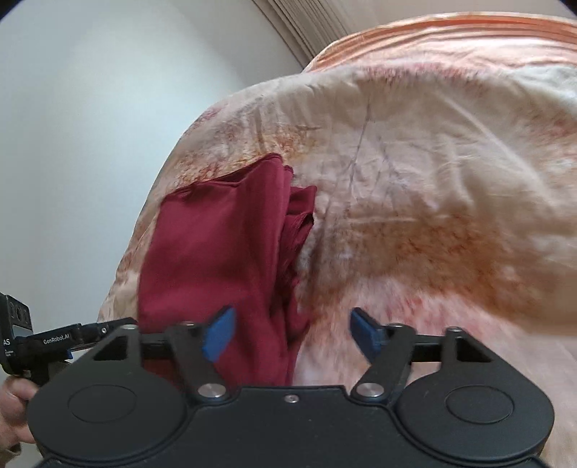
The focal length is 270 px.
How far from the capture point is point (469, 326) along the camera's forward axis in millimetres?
145

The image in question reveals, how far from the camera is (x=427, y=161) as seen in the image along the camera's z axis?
0.679ft

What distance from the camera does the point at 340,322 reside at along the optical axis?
0.650ft

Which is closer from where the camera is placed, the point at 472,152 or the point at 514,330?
the point at 514,330

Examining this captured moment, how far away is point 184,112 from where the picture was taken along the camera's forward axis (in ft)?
4.26

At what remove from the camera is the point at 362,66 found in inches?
12.28

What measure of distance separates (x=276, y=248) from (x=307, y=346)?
0.268 ft

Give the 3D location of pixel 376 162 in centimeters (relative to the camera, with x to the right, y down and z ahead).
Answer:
(7.9, -8.3, 24.0)

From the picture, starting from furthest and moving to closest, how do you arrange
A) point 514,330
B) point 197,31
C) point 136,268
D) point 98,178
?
point 197,31
point 98,178
point 136,268
point 514,330

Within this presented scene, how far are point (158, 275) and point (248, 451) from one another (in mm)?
257

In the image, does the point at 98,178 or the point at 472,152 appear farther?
the point at 98,178

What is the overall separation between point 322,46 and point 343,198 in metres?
2.31

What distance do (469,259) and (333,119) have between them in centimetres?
23.9

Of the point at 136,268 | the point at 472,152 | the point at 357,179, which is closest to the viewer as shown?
the point at 472,152

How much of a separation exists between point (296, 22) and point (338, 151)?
2.23m

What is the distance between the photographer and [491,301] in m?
0.14

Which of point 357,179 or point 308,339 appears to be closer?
point 308,339

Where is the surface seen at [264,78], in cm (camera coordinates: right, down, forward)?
(-23.7, -133.1, 176.0)

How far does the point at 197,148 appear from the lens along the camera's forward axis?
1.402ft

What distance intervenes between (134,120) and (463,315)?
1.49 m

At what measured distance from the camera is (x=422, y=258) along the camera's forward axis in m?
0.18

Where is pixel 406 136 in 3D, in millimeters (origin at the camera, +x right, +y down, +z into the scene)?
(113, -113, 234)

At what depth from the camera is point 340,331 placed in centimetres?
19.4
